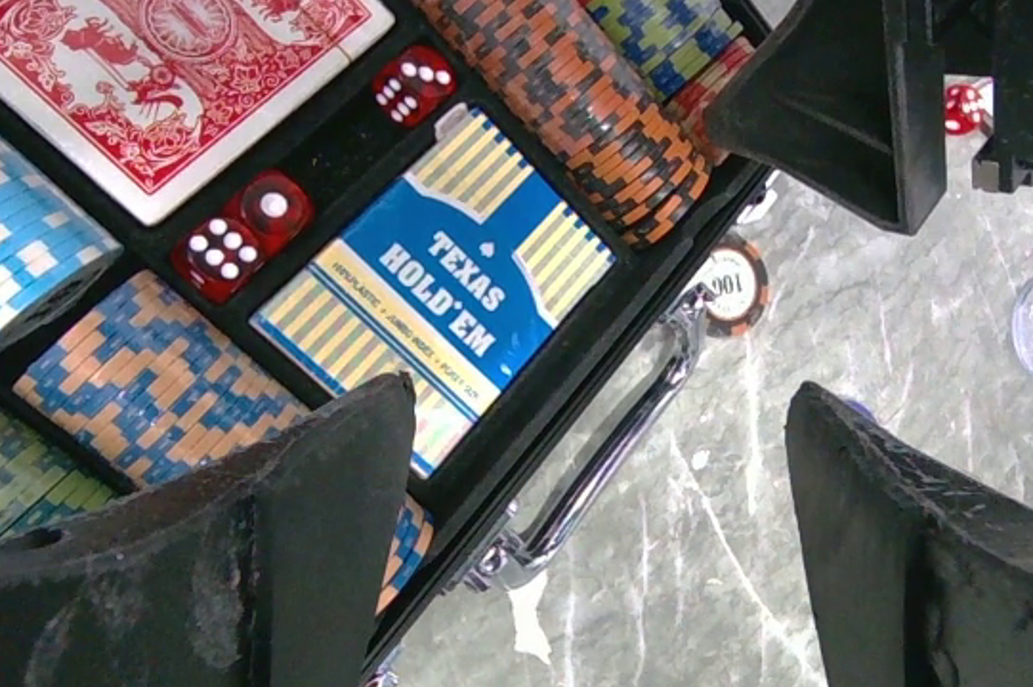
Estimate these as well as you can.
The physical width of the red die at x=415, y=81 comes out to 0.9 inches.
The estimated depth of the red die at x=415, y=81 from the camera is 9.5 inches.
